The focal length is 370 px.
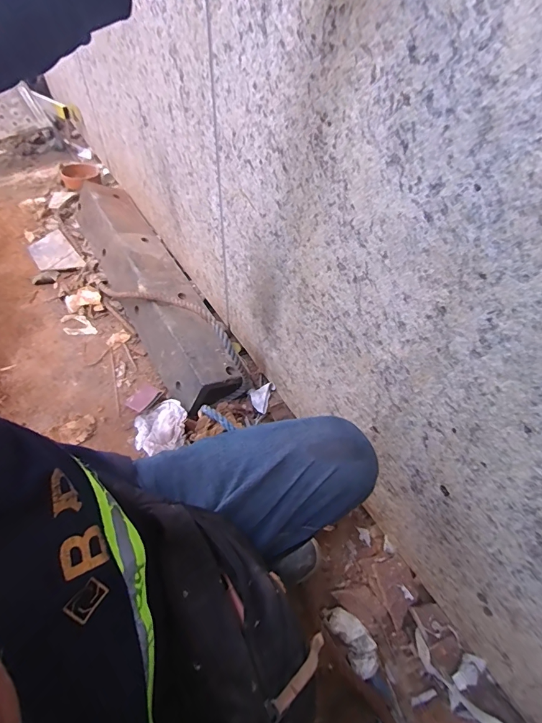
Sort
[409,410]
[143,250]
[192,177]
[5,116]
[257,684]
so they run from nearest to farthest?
1. [257,684]
2. [409,410]
3. [192,177]
4. [143,250]
5. [5,116]

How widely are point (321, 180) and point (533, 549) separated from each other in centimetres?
51.1

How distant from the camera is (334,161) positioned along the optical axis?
0.45 metres

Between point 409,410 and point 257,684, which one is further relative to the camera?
point 409,410

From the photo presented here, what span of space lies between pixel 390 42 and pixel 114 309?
1.06 meters

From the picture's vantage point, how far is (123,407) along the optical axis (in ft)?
3.26

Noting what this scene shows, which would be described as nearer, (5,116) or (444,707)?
(444,707)

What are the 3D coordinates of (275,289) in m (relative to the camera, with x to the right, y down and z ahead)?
(0.009, -0.139, 0.720)

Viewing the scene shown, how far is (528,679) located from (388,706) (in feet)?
0.80

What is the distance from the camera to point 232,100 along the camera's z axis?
0.58m

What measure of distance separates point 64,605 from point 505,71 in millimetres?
455

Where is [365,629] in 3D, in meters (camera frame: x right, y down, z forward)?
(0.173, 0.491, 0.678)

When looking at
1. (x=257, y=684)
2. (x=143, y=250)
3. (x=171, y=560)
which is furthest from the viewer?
(x=143, y=250)

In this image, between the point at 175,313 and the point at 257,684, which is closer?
the point at 257,684

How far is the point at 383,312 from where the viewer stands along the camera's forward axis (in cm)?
48.2

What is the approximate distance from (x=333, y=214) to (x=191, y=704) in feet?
1.71

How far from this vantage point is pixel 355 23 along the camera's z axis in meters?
0.35

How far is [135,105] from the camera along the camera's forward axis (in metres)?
0.97

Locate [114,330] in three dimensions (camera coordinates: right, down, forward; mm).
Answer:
(-485, -97, 1151)

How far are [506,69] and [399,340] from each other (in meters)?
0.28

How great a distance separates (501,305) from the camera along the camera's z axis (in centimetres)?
34.0

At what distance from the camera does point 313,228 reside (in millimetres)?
535

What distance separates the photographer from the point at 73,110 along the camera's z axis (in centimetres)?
159.8
